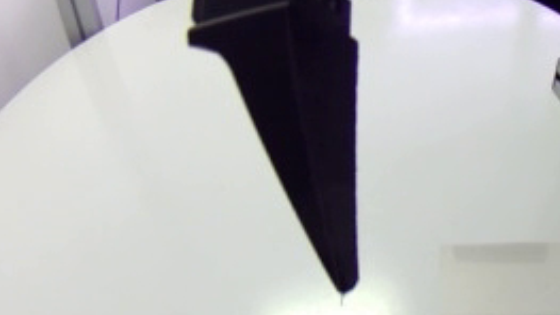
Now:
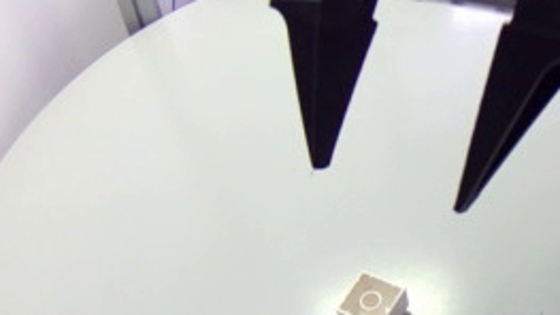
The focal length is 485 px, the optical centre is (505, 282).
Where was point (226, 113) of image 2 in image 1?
[158, 130]
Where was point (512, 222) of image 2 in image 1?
[440, 238]
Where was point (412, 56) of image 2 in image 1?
hidden
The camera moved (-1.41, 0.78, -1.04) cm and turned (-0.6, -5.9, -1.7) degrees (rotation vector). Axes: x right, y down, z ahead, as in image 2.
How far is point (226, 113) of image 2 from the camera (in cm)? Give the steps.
In image 1: (158, 130)
Lens distortion: too large to triangulate
Estimated depth: about 41.2 cm
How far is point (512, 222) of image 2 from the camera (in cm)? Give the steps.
In image 1: (440, 238)
Lens distortion: small
Corrected for the turn = (440, 238) rotated by (0.6, 5.9, 1.7) degrees = (492, 232)
Parallax in x = 492 - 512 = -20 px
Pixels from centre = 492 - 505 = -13 px
Depth = (focal length * move right - pixels from centre * move ahead) / parallax = (485 * (-1.41) - (-13) * (-1.04)) / (-20) = (-683.85 - 13.52) / (-20) = -697.37 / (-20) = 34.9 cm
